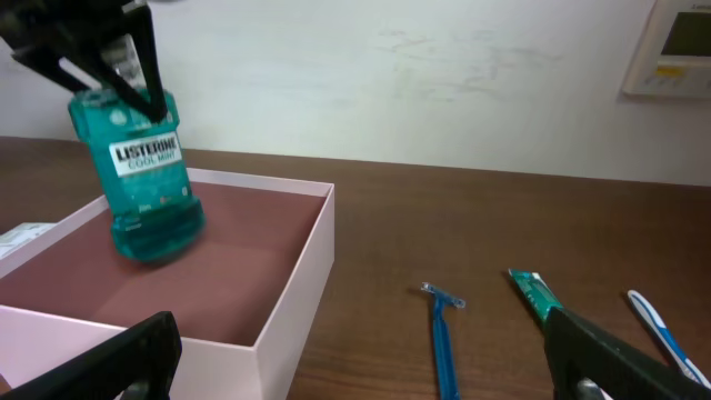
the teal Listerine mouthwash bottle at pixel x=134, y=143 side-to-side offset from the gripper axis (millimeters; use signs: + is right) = -165
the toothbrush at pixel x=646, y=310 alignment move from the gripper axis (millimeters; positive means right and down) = 267, 157
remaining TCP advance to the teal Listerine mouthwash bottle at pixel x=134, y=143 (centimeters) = 19.0
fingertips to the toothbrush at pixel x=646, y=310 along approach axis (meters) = 0.184
